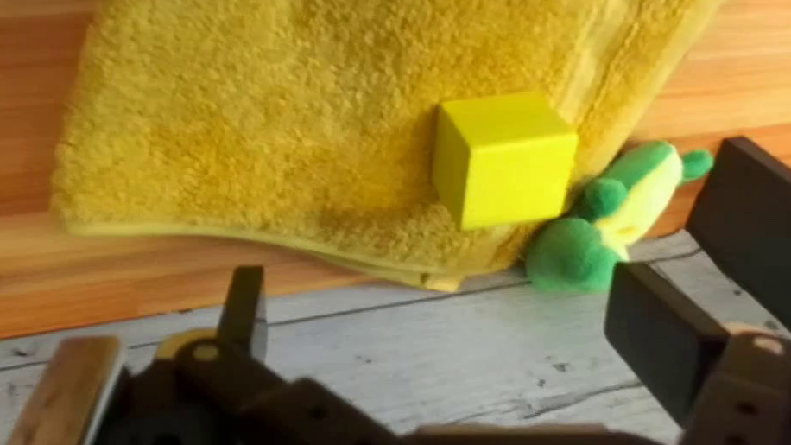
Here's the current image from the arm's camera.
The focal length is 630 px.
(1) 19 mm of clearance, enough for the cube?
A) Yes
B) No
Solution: B) No
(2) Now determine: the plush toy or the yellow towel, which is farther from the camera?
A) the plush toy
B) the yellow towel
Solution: A) the plush toy
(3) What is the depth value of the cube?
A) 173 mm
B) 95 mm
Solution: A) 173 mm
